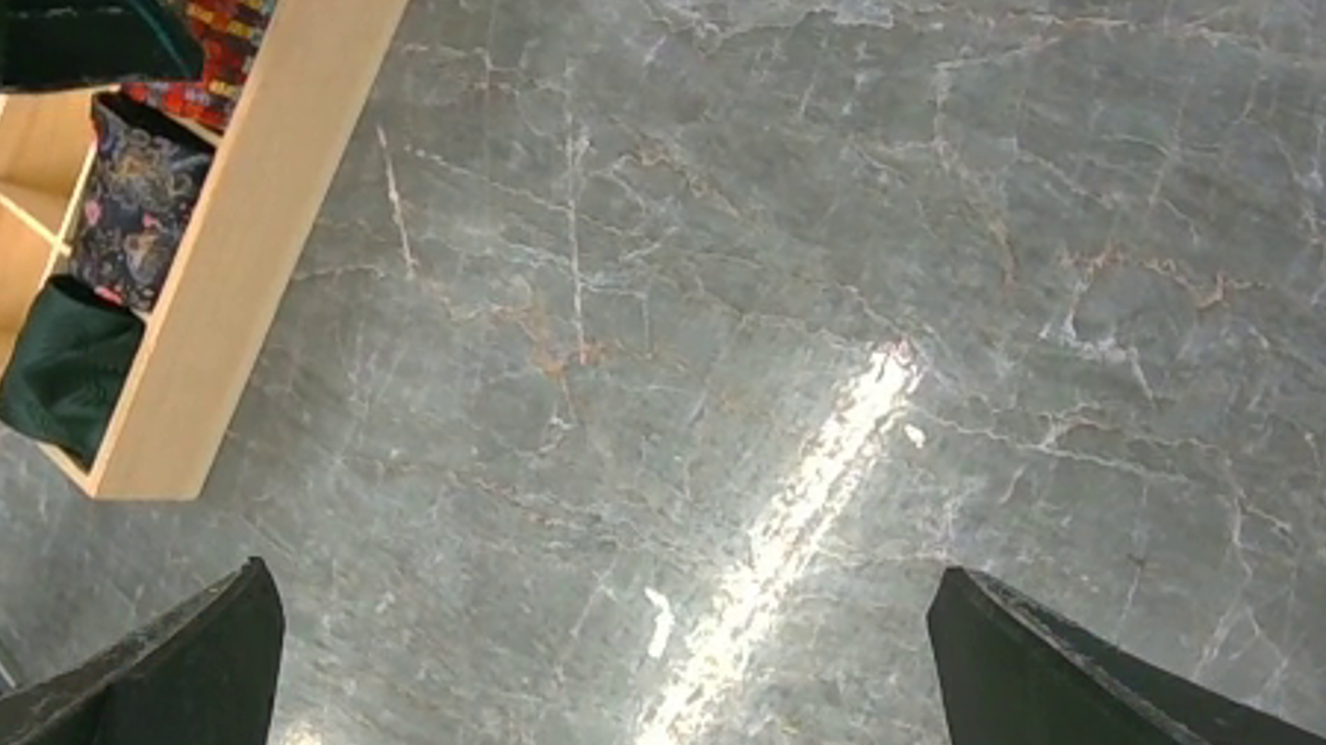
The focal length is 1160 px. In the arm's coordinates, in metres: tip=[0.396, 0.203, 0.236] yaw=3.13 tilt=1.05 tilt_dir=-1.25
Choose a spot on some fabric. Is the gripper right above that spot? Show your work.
Fabric: pixel (145, 184)
Spot straight below the gripper: (984, 570)
Offset right in the image ≈ -0.295 m
Offset up in the image ≈ 0.150 m
Image right, in the arm's axes = (cos(yaw), sin(yaw)) = (cos(3.13), sin(3.13)) = (-1.000, 0.012)
Image up, in the arm's axes = (-sin(yaw), cos(yaw)) = (-0.012, -1.000)
Move = offset right * image right + offset up * image up = -0.295 * (-1.000, 0.012) + 0.150 * (-0.012, -1.000) = (0.293, -0.154) m
New position = tip + move = (0.396, 0.203) + (0.293, -0.154) = (0.689, 0.049) m
Length of the move = sqrt(0.293^2 + (-0.154)^2) = 0.331 m
Lined up (within 0.02 m)? 0.331 >= 0.02, so no
